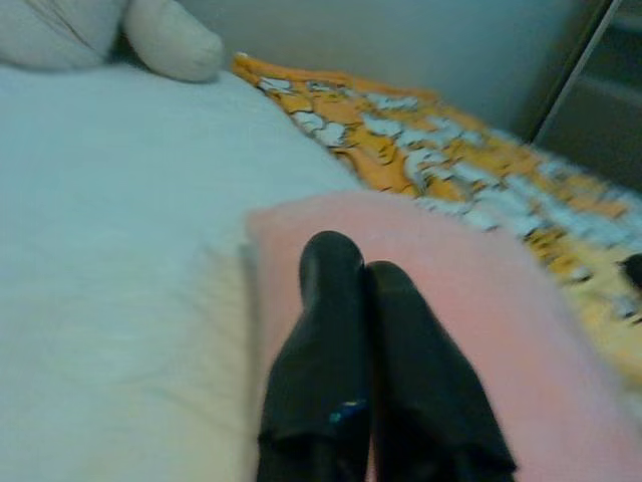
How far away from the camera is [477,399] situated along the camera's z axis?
0.214 ft

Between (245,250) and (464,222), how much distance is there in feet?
0.75

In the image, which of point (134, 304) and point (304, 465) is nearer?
point (304, 465)

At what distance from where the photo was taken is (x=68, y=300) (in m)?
0.33

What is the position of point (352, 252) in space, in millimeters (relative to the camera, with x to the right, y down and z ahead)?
(7, 3, 95)

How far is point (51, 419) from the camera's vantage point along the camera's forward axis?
24.8 cm

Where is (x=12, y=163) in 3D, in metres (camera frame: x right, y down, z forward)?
(-0.360, -0.090, 0.465)

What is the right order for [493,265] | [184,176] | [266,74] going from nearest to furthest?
1. [493,265]
2. [184,176]
3. [266,74]

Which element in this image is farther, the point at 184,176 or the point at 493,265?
the point at 184,176

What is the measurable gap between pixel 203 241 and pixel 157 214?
2.67 inches

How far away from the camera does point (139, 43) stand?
0.82 metres

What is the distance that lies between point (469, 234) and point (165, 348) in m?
0.25

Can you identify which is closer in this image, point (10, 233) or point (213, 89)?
point (10, 233)

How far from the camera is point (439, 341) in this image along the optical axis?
0.07 m

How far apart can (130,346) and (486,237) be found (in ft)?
0.93

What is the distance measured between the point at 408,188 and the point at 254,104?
1.349 feet

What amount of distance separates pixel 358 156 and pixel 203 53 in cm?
41.1

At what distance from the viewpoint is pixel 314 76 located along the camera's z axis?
3.685 ft

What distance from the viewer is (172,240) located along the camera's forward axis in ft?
1.39

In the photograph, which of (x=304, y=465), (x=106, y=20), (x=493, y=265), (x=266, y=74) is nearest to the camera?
(x=304, y=465)

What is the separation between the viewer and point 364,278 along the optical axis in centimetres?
9.0

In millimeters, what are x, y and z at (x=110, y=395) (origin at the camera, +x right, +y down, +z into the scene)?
(-143, 103, 271)

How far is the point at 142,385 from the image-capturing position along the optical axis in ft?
0.93
